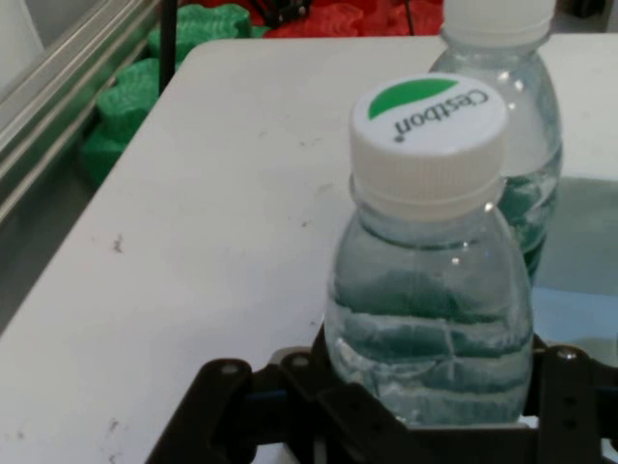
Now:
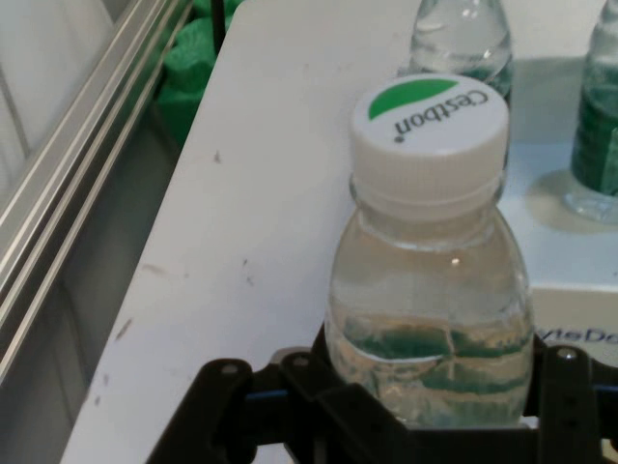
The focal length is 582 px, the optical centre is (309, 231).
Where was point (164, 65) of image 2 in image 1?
[96, 107]
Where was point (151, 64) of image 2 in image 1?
[78, 104]
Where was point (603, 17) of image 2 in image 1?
out of view
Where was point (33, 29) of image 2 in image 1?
out of view
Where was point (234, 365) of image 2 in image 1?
on the gripper
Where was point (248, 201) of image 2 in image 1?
[147, 315]
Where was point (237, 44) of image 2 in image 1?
[180, 95]
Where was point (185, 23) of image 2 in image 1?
[134, 61]
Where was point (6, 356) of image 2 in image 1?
out of view
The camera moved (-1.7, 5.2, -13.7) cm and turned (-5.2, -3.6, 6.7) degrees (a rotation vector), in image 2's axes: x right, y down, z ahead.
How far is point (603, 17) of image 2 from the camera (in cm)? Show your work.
In image 1: out of view, so can't triangulate
Estimated depth ≈ 30.9 cm
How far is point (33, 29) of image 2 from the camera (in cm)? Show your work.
In image 1: out of view, so can't triangulate
Estimated depth ≈ 65.4 cm
